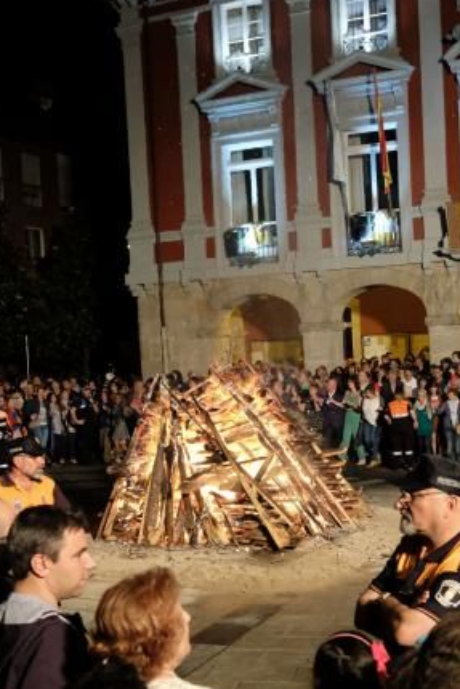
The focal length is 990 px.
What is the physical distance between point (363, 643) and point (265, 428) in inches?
296

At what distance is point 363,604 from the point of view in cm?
415

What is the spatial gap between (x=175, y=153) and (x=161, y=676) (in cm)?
2465

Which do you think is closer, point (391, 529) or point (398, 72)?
point (391, 529)

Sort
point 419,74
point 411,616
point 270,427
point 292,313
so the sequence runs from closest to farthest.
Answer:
point 411,616
point 270,427
point 419,74
point 292,313

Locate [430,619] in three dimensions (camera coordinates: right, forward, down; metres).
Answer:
(0.77, 3.72, 1.05)

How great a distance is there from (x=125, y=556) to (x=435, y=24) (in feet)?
58.5

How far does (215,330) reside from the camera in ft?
86.8

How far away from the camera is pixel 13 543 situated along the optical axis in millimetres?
3777

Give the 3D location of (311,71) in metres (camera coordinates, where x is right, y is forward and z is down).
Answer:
(2.07, 25.34, -6.89)

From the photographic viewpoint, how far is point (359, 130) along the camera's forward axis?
82.0 ft

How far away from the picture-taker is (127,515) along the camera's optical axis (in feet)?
36.7

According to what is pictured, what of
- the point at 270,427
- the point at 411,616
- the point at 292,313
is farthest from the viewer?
the point at 292,313

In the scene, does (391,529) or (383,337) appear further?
(383,337)

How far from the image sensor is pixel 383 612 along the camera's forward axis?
12.9 ft

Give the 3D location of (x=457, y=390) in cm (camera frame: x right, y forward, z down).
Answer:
(436, 1881, 87)

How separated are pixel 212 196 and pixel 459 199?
21.4 ft

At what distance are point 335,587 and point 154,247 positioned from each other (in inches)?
750

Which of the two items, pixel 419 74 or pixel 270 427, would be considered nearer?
pixel 270 427

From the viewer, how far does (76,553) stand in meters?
3.82

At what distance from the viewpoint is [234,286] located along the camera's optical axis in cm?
2618

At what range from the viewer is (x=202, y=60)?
26.5m

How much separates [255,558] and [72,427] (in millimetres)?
11984
